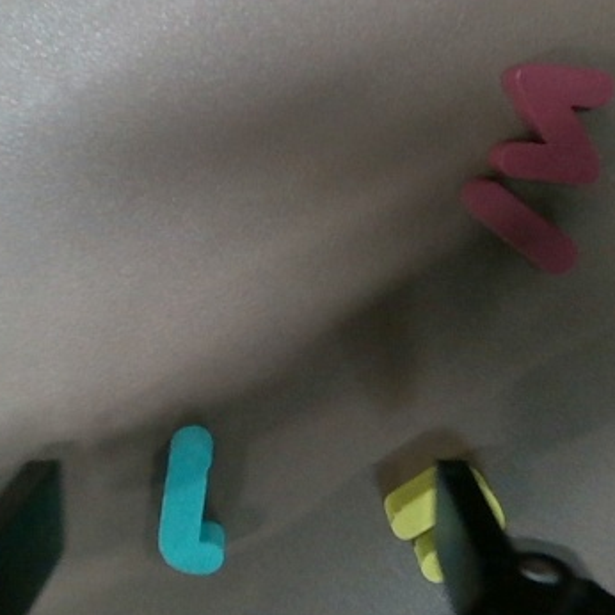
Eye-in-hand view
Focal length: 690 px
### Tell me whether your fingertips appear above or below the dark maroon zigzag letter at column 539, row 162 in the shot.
below

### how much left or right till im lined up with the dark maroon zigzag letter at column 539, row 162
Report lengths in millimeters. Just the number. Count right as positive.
63

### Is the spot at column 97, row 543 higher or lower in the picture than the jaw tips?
lower

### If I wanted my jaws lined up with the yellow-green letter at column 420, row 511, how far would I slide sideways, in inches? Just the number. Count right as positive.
1.6

